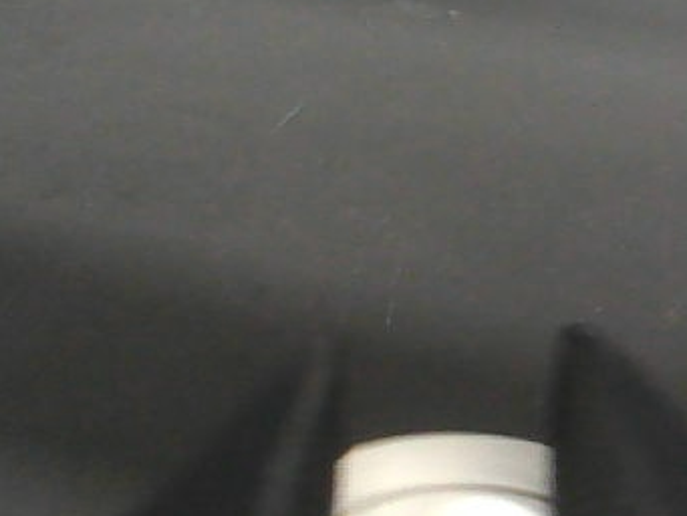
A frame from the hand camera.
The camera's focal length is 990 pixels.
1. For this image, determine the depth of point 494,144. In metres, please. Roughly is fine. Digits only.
0.40
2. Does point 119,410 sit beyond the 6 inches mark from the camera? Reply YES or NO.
YES.
